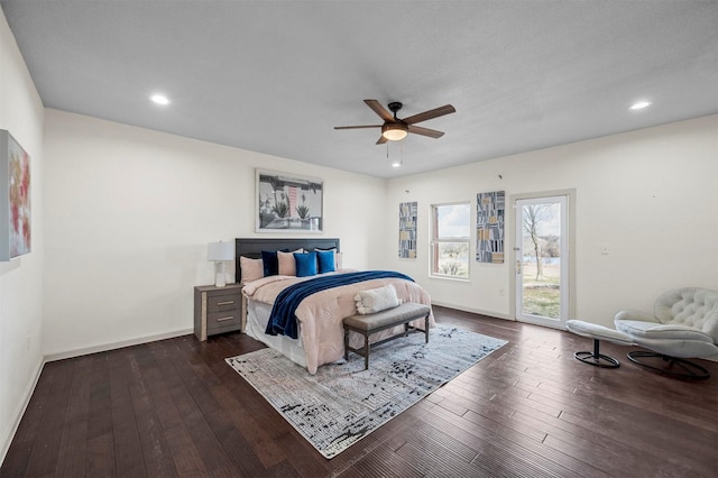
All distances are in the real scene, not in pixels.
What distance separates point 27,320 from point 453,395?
12.1 feet

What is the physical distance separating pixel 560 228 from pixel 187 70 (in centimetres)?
497

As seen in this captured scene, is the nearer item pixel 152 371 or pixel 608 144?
pixel 152 371

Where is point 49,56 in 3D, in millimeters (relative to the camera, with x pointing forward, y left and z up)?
(2266, 2352, 1388)

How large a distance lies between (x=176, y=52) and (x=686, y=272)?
5.57 metres

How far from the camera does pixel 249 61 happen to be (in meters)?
2.30

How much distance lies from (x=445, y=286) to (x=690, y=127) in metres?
3.84

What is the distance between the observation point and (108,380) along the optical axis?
2.76 m

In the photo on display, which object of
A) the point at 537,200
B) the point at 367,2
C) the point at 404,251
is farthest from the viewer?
the point at 404,251

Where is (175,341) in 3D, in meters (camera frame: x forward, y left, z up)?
(3.78, 2.33, -1.30)

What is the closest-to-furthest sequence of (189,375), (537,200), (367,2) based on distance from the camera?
(367,2), (189,375), (537,200)

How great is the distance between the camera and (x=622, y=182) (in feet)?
12.7

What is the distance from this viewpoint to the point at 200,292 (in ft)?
12.6

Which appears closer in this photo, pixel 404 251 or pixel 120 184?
pixel 120 184

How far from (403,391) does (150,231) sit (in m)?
3.55

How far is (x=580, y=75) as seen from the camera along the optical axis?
247cm

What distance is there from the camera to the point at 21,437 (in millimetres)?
1979

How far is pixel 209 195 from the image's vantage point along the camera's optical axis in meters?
4.29

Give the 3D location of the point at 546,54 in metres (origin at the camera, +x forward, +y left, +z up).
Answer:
(2.19, -1.38, 1.36)

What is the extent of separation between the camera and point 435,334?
4.07m

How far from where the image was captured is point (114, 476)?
1681 millimetres

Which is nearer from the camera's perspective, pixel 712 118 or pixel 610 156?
pixel 712 118

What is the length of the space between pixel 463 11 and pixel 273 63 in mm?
1409
